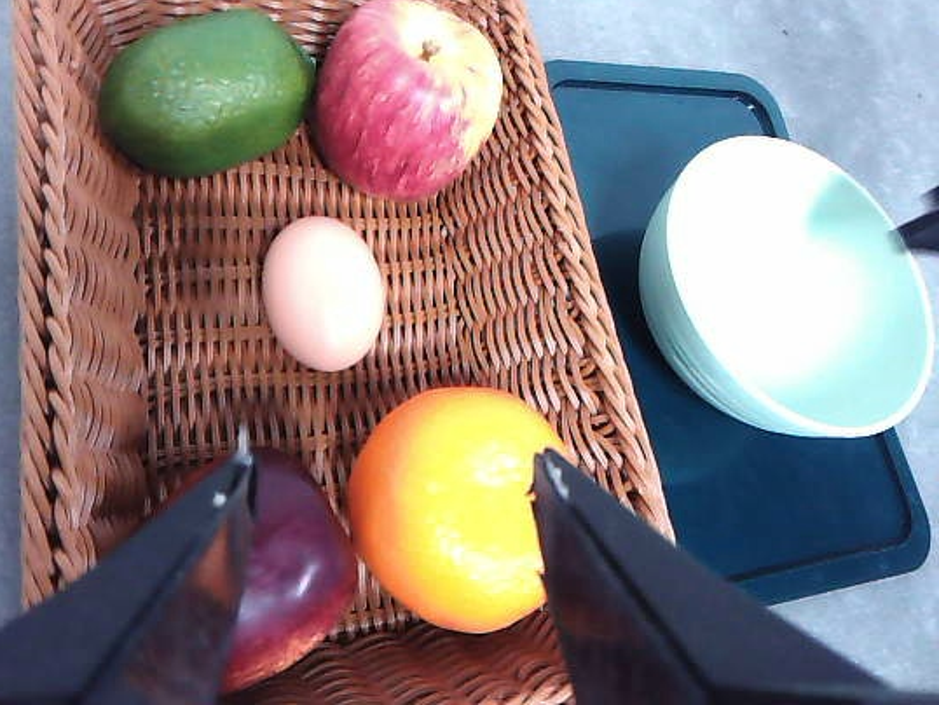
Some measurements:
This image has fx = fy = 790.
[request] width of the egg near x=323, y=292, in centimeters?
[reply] 4.4cm
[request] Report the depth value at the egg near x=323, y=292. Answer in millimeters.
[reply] 277mm
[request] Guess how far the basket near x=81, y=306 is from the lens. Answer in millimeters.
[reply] 239mm
